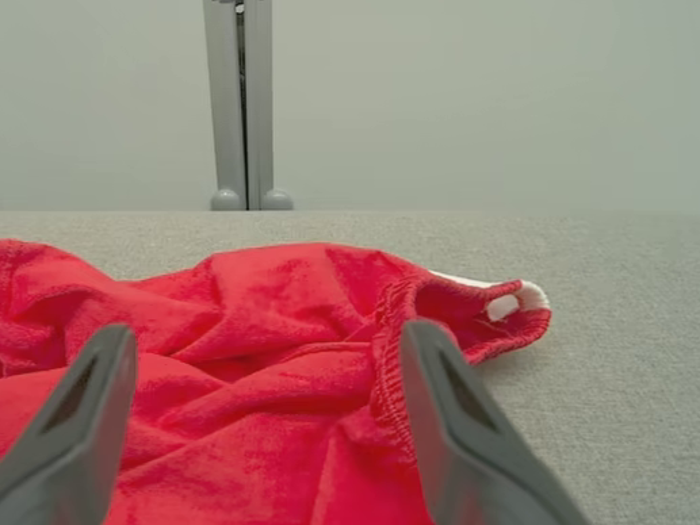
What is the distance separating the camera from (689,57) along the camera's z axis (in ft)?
2.638

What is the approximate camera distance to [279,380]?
0.888 feet

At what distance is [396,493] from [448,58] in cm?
64.1

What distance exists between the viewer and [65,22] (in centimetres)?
74.9

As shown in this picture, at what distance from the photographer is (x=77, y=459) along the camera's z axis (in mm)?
77

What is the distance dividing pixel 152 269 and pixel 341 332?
0.156 metres

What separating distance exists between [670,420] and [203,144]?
25.55 inches

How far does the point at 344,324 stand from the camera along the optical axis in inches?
12.29

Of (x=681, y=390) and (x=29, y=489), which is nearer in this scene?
(x=29, y=489)

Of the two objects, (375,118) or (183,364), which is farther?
(375,118)

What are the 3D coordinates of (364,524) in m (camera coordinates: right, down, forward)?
(0.005, 0.093, 0.236)

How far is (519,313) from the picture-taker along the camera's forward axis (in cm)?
33.9

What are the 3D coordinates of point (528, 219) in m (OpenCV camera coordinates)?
(0.130, -0.030, 0.521)

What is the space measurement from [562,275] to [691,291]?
7.3 cm

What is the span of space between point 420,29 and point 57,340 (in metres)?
0.609

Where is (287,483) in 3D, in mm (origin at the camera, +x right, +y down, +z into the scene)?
(-24, 86, 255)

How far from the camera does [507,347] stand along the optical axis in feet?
1.062

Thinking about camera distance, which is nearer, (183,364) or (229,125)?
(183,364)

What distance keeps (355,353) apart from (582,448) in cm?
10.8

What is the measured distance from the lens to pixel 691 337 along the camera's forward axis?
1.260ft

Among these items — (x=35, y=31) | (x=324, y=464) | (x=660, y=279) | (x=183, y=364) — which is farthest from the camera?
(x=35, y=31)

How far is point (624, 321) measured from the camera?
0.393 meters

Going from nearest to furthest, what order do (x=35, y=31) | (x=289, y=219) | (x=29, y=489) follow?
1. (x=29, y=489)
2. (x=289, y=219)
3. (x=35, y=31)
